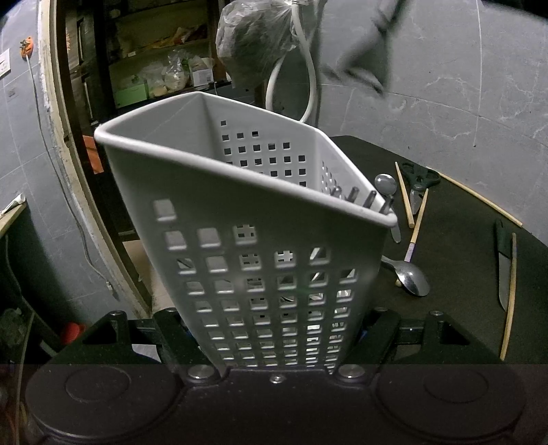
Operator: What depth would a depth sensor at the camera report for the grey perforated utensil basket near [240, 212]? (Unit: mm) Roughly is fine.
Robot: 68 millimetres
Operator: closer to camera: the plastic bag near [257, 41] or the black table near [456, 246]?
Robot: The black table
Operator: Estimate the distance from the camera to the white hose near [311, 85]. (Unit: mm) Roughly is fine.
Robot: 690 millimetres
Operator: What's the distance to the doorway near [154, 62] from the camera position? (Unit: mm) Roughly is fine.
Robot: 1452 millimetres
Operator: Judging from the image, how far is the doorway near [154, 62] from the black table near [456, 246]? (Unit: mm) Roughly is fine.
Robot: 2130 millimetres
Operator: Quick one: how much further out is the point at [114, 214] than the steel spoon near [409, 279]? (Unit: mm) Roughly is fine.
Robot: 1276 millimetres
